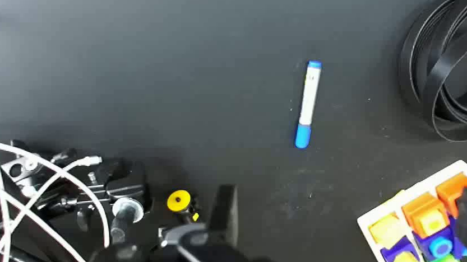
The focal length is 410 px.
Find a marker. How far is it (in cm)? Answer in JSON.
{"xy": [314, 64], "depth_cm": 55.7}
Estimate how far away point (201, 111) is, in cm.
56.3
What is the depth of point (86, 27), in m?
0.483
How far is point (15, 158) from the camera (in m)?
0.518
